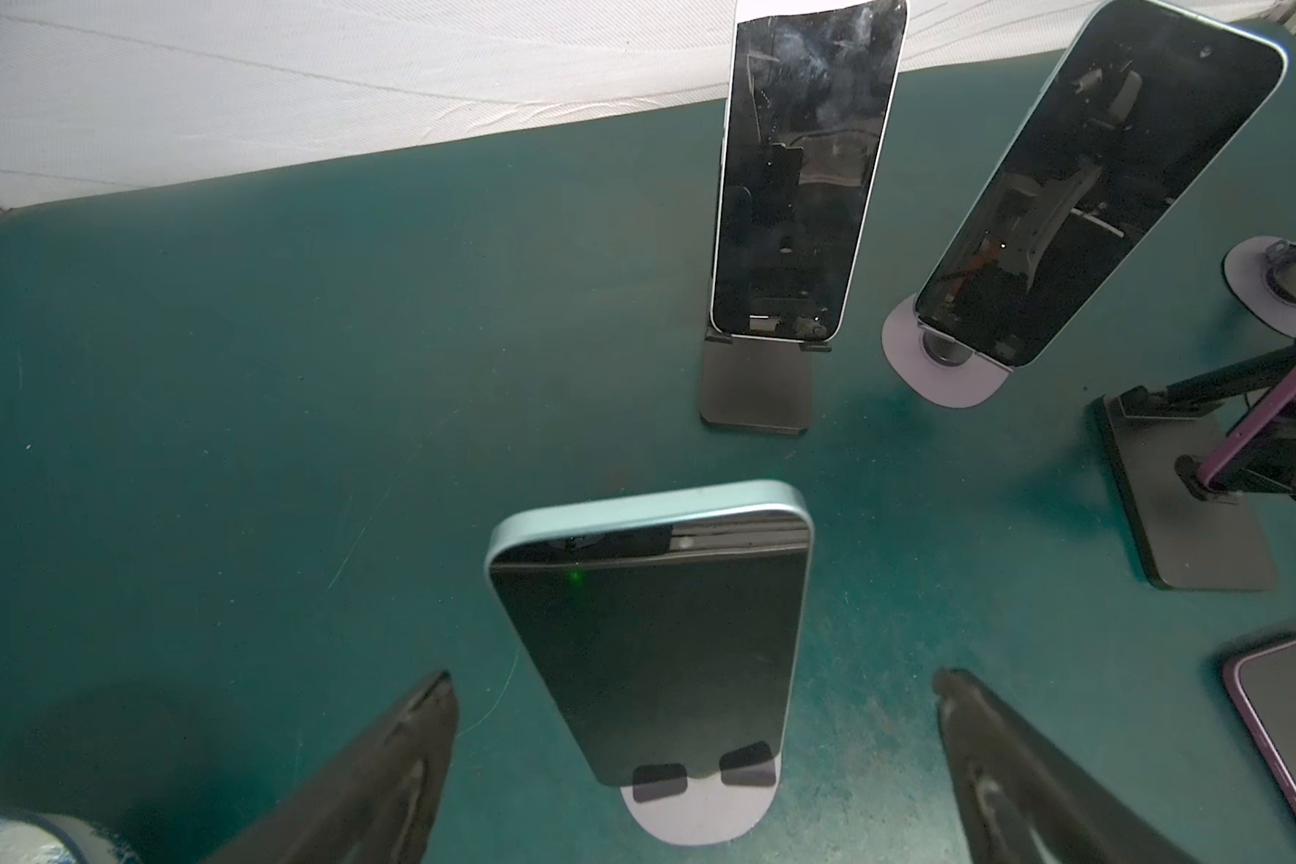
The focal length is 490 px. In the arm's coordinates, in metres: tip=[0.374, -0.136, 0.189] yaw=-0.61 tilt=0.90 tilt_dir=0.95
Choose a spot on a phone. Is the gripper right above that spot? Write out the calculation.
Phone: at (813, 50)
Going straight down, the gripper lands at: (687, 692)
Gap right in the picture ≈ 0.054 m
Gap up in the picture ≈ 0.227 m
Picture right, in the arm's axes = (cos(yaw), sin(yaw)) = (cos(-0.61), sin(-0.61)) = (0.820, -0.573)
Picture up, in the arm's axes = (-sin(yaw), cos(yaw)) = (0.573, 0.820)
Move = gap right * picture right + gap up * picture up = 0.054 * (0.820, -0.573) + 0.227 * (0.573, 0.820) = (0.174, 0.155) m
New position = tip + move = (0.374, -0.136) + (0.174, 0.155) = (0.548, 0.019) m
Distance to move = sqrt(0.174^2 + 0.155^2) = 0.233 m
Lined up (within 0.02 m)? 0.233 >= 0.02, so no
